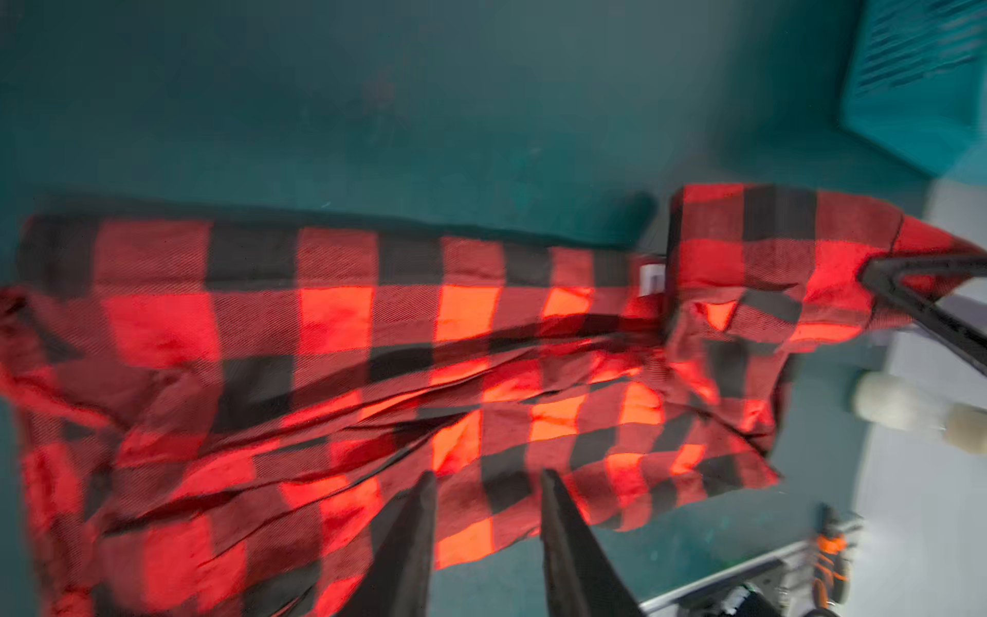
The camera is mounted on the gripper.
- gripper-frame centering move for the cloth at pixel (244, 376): Left by 13.2 centimeters / down by 3.2 centimeters.
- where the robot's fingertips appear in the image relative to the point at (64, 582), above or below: Above.
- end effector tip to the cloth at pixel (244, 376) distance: 16.4 centimeters.
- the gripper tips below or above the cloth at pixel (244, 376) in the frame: Below.
